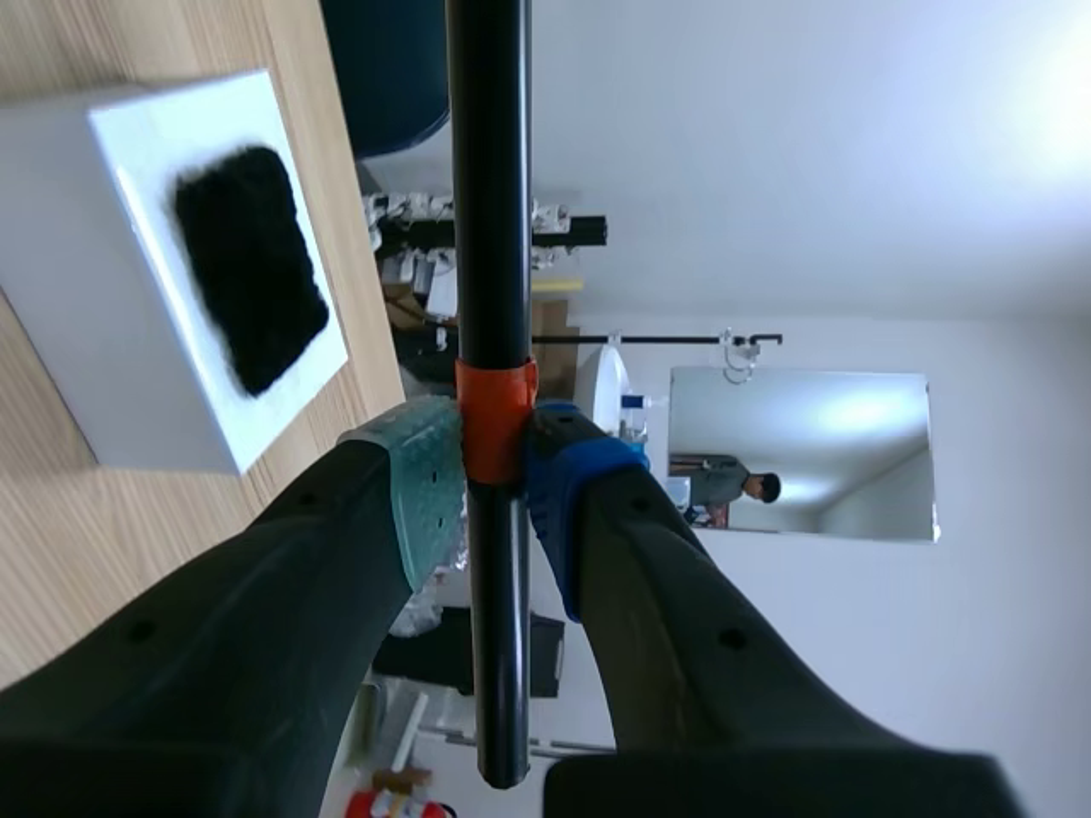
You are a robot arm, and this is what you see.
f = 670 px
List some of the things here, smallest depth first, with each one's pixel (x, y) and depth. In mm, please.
- white box: [94, 271]; 247 mm
- black fuzzy pad: [253, 270]; 291 mm
- rectangular mirror: [831, 454]; 2420 mm

